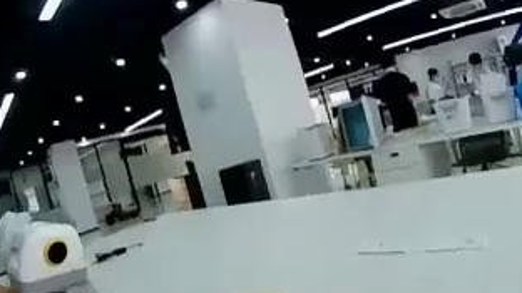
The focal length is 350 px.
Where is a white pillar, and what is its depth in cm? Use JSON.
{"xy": [238, 97], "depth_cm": 334.2}
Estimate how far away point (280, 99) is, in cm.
355.3
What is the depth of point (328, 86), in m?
5.75
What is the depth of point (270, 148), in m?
3.35
